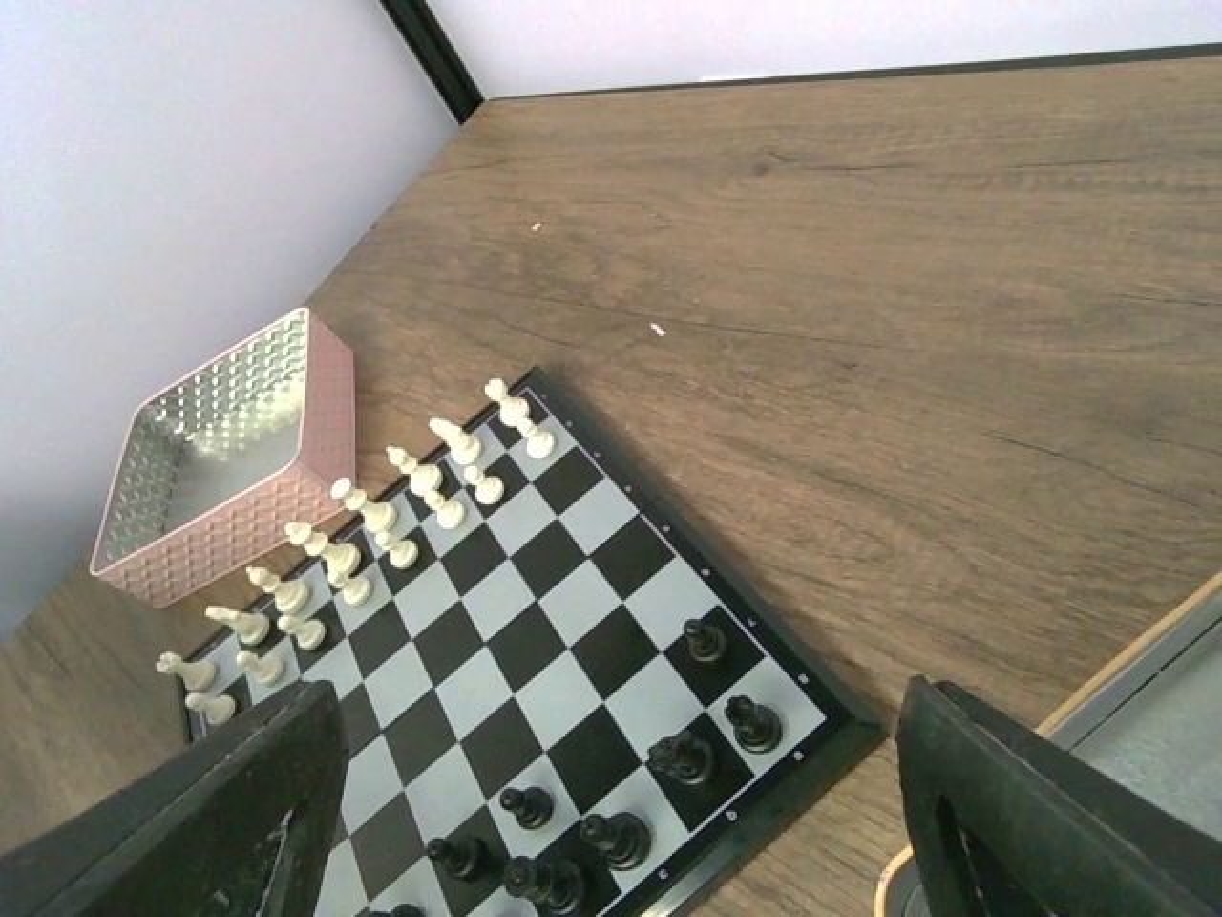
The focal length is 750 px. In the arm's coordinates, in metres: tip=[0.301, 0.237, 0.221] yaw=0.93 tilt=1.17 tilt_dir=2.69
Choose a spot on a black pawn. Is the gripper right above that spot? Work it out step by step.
Black pawn: pixel (527, 803)
Spot straight below the gripper: below the image
Gap right in the image ≈ -0.117 m
Gap up in the image ≈ 0.047 m
Image right, in the arm's axes = (cos(yaw), sin(yaw)) = (cos(0.93), sin(0.93)) = (0.598, 0.802)
Image up, in the arm's axes = (-sin(yaw), cos(yaw)) = (-0.802, 0.598)
Move = gap right · image right + gap up · image up = -0.117 · (0.598, 0.802) + 0.047 · (-0.802, 0.598) = (-0.108, -0.066) m
Goal = tip + move = (0.301, 0.237) + (-0.108, -0.066) = (0.193, 0.171) m
Length of the move = √((-0.108)² + (-0.066)²) = 0.127 m
Lined up (within 0.02 m)? 0.127 ≥ 0.02, so no
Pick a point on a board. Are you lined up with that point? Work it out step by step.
Board: pixel (520, 660)
Spot straight below the gripper: below the image
Gap right in the image ≈ -0.130 m
Gap up in the image ≈ 0.111 m
Image right, in the arm's axes = (cos(yaw), sin(yaw)) = (cos(0.93), sin(0.93)) = (0.598, 0.802)
Image up, in the arm's axes = (-sin(yaw), cos(yaw)) = (-0.802, 0.598)
Move = gap right · image right + gap up · image up = -0.130 · (0.598, 0.802) + 0.111 · (-0.802, 0.598) = (-0.167, -0.038) m
Goal = tip + move = (0.301, 0.237) + (-0.167, -0.038) = (0.134, 0.199) m
Length of the move = √((-0.167)² + (-0.038)²) = 0.171 m
Lined up (within 0.02 m)? 0.171 ≥ 0.02, so no
